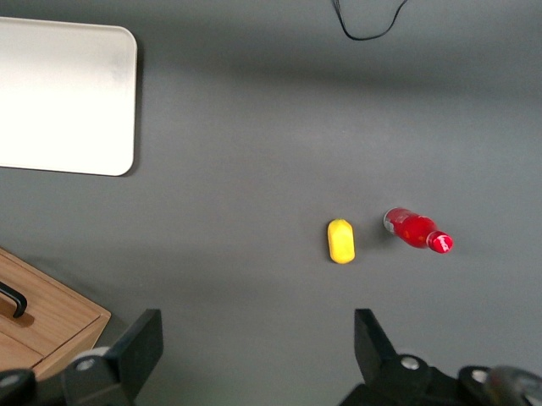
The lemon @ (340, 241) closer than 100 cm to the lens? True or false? True
